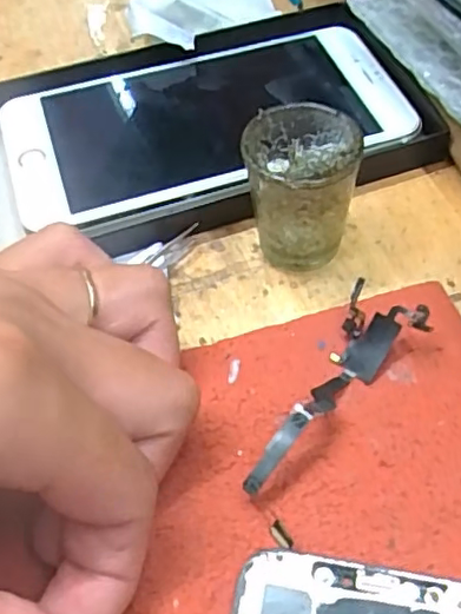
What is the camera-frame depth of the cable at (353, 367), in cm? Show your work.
Edge pixels: (365, 280), (245, 492)
Actual span across the view ≈ 6.9 cm
Span in pixels = √((365 − 245)² + (492 − 280)²) = 244 px
Focal length ≈ 680 px
Depth = focal length × actual span / span in pixels = 680 × 6.9 / 244 = 19.2 cm
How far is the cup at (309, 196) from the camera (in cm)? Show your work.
Edge pixels: (301, 103), (301, 271)
Actual span across the view ≈ 5.5 cm
Span in pixels = 271 − 103 = 168 px
Depth = focal length × actual span / span in pixels = 680 × 5.5 / 168 = 22.3 cm
